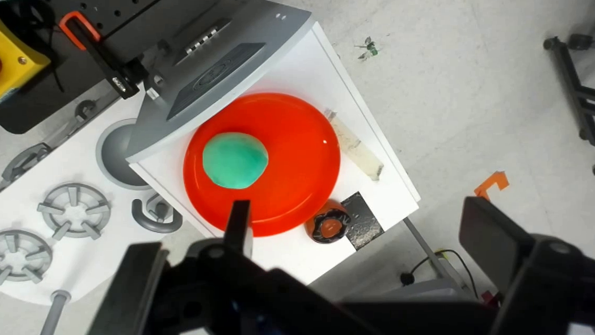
> Please give distance of the spot at x=314, y=93 from the orange plate near x=303, y=157.
A: 3.0 in
B: 1.5 in
A
> For this image, determine the depth of the spot at x=56, y=281.
A: 34.5 in
B: 54.1 in
A
> If I'm looking through this camera, how far away is the orange plate near x=303, y=157?
A: 18.3 in
B: 9.7 in
A
> How far into the scene is the plush toy near x=234, y=161, counting from the camera?
A: 15.3 in
B: 23.9 in
C: 9.8 in
D: 37.4 in
A
